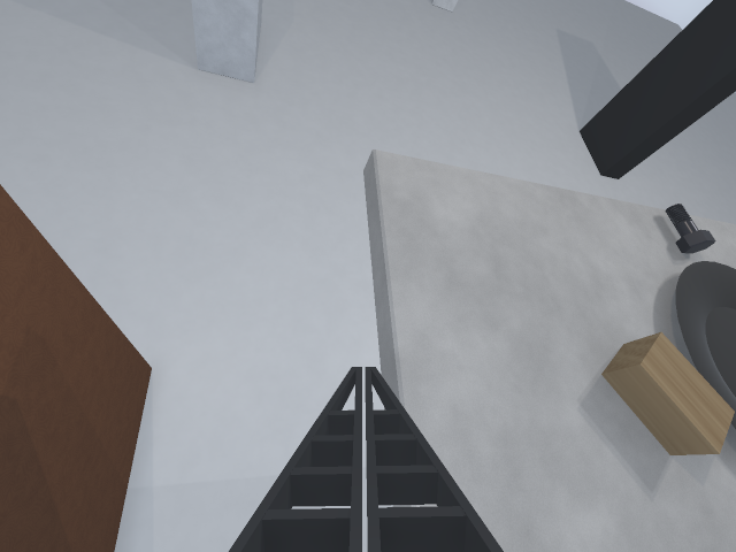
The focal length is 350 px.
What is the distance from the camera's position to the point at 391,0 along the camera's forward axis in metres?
2.251

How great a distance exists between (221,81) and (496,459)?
5.499 ft

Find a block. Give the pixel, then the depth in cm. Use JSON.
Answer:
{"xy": [669, 396], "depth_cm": 23.3}

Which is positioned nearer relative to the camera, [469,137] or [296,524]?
[296,524]

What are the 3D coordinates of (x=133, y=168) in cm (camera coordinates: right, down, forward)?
(-75.6, -34.7, 114.1)

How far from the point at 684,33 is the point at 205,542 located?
2.752 m

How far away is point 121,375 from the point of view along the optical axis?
2.223 ft

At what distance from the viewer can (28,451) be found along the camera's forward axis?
0.396m

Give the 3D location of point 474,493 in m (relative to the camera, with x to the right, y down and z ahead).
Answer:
(0.058, 0.120, 0.194)

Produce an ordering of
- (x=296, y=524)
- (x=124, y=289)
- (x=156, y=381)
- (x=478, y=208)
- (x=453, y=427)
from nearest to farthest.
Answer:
(x=296, y=524) < (x=453, y=427) < (x=478, y=208) < (x=156, y=381) < (x=124, y=289)

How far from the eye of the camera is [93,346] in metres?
0.543

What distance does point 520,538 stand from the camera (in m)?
0.191

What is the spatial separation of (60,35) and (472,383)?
1.861 meters

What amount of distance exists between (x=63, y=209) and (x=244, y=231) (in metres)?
0.490

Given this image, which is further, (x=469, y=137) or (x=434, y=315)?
(x=469, y=137)

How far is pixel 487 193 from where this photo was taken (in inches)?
12.52

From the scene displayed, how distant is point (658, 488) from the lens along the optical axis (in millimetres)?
233

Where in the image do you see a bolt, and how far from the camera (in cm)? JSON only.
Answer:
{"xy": [688, 231], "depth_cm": 37.2}

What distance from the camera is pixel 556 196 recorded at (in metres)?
0.351
